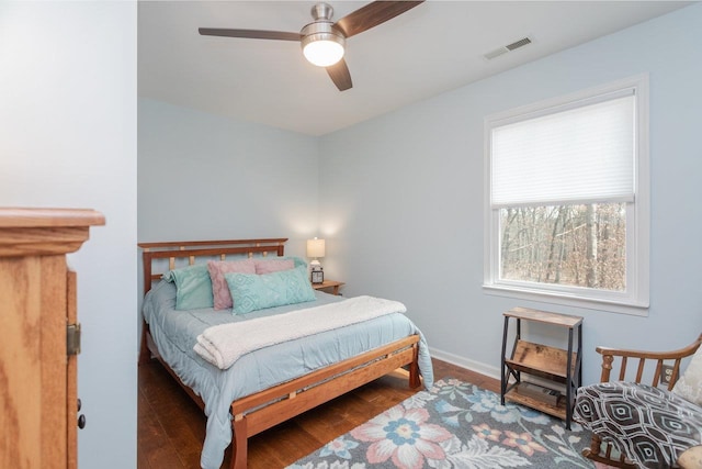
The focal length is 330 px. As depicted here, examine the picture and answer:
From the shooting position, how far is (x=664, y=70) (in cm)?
211

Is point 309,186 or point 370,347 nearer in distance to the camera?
point 370,347

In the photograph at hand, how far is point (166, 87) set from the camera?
3037mm

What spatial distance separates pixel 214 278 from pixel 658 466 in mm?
3003

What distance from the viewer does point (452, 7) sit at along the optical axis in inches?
78.8

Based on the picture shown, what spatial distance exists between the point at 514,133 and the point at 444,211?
0.90 meters

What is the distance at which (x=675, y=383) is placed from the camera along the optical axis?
1788 mm

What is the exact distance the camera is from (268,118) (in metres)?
3.90

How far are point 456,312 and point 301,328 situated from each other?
1682mm

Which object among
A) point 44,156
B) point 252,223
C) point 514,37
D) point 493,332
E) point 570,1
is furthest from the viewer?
point 252,223

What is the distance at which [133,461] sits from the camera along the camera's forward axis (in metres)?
1.30

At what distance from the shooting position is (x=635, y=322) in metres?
2.22

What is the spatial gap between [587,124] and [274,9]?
231cm

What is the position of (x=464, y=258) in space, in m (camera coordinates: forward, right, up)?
(3.10, 1.06, -0.22)

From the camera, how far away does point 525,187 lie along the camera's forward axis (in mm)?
2771

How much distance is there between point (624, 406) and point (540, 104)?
212 centimetres

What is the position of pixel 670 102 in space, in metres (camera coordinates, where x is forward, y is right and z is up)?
(2.09, 2.01, 0.83)

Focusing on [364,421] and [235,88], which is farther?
[235,88]

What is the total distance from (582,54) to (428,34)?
1.17m

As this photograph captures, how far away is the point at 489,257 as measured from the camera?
9.63 feet

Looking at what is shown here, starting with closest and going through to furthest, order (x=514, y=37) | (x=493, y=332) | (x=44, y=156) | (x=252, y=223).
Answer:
(x=44, y=156) → (x=514, y=37) → (x=493, y=332) → (x=252, y=223)

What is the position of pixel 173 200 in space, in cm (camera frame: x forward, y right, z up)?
(348, -185, 36)

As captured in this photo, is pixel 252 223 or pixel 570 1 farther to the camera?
pixel 252 223
